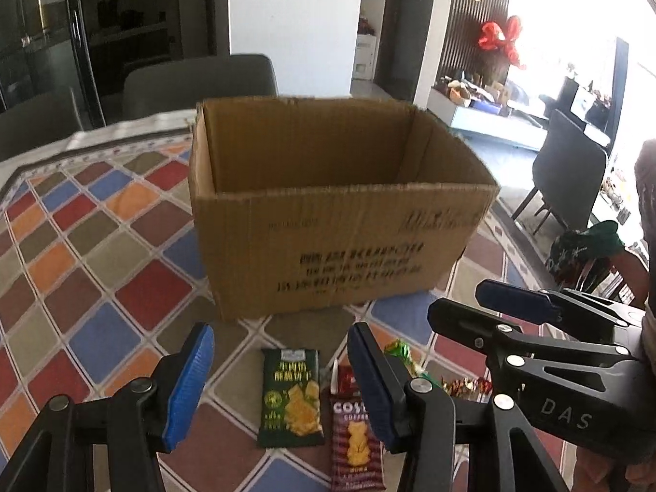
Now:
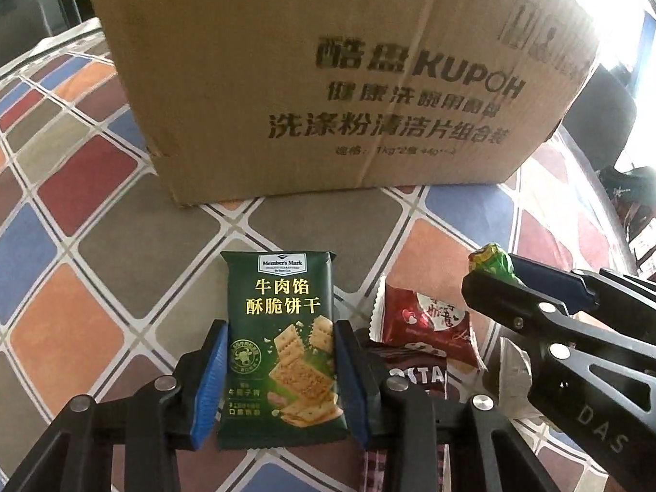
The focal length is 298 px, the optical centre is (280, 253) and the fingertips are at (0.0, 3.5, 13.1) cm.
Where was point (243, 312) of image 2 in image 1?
[272, 378]
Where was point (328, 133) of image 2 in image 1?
[307, 287]
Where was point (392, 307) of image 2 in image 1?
[341, 375]
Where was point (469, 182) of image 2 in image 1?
[403, 293]
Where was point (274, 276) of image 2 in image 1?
[289, 361]
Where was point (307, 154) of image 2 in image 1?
[297, 296]
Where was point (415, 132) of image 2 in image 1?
[357, 279]
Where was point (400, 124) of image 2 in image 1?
[346, 278]
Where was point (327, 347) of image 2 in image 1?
[314, 395]
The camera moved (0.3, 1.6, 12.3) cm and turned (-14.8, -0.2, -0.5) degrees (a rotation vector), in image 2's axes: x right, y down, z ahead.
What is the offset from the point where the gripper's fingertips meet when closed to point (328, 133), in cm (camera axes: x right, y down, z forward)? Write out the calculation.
Match in image 1: (307, 287)
Lens distortion: too large to triangulate
Depth by eye ~ 11.7 cm
Right of the camera ~ 2.0 cm
Down from the camera ~ -5.0 cm
From the fingertips = (right, down, depth) - fingertips = (2.0, -5.0, 11.7) - (0.0, 3.5, 13.1) = (2.0, -8.5, -1.4) cm
Between the fingers? no
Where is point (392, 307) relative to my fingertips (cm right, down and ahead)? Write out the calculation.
Match in image 1: (341, 375)
Lens distortion: small
Without the rotation = (341, 375) rotated by (14.8, 0.2, 0.5) degrees = (337, 293)
Parallax in x = 337 - 392 = -55 px
Pixels from centre = 337 - 280 = 57 px
Depth = (focal length * move right - pixels from centre * move ahead) / parallax = (298 * 0.3 - 57 * 12.3) / (-55) = (89.4 - 701.1) / (-55) = -611.7 / (-55) = 11.1 cm
Right of the camera ~ 4.5 cm
Down from the camera ~ 2.2 cm
From the fingertips = (right, down, depth) - fingertips = (4.5, 2.2, 11.1) - (0.0, 3.5, 13.1) = (4.5, -1.3, -2.0) cm
Between the fingers? no
